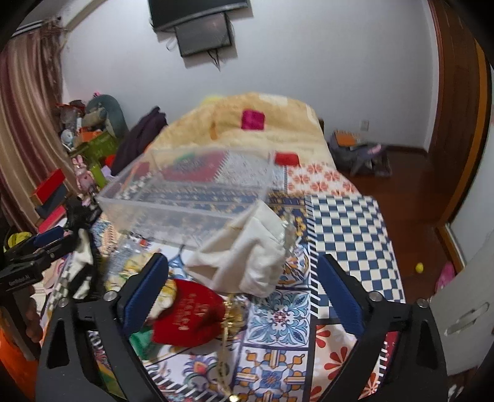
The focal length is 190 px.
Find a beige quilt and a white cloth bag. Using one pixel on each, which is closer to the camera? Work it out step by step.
Beige quilt: pixel (292, 127), depth ≈ 64.3 cm
White cloth bag: pixel (244, 258), depth ≈ 15.7 cm
Compare the depths: 15.7 < 64.3
Answer: white cloth bag
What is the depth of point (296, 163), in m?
0.50
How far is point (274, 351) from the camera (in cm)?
14.3
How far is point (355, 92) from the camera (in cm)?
114.4
